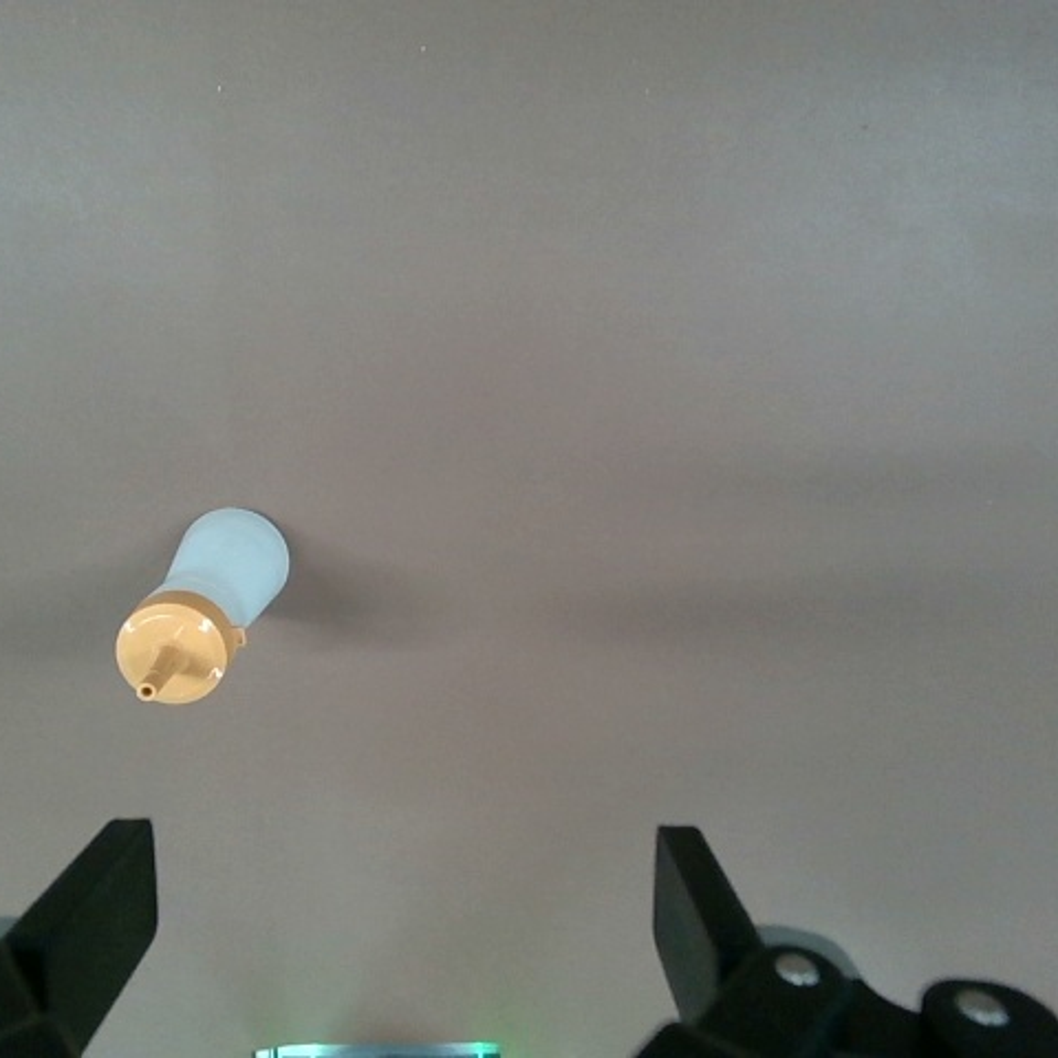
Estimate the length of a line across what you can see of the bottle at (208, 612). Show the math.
Real size ≈ 5.0 cm
Edges: (165, 582), (246, 639)
Apparent size = √((246 − 165)² + (639 − 582)²) = 99 px
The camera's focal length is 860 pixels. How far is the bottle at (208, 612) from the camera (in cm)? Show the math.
Distance = focal length × real size ÷ apparent size = 860 × 5.0 ÷ 99 = 43.4 cm
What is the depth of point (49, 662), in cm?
57.7
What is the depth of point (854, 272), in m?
0.520
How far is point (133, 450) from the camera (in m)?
0.539
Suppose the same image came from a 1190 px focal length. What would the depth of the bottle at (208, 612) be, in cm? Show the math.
Distance = focal length × real size ÷ apparent size = 1190 × 5.0 ÷ 99 = 60.1 cm
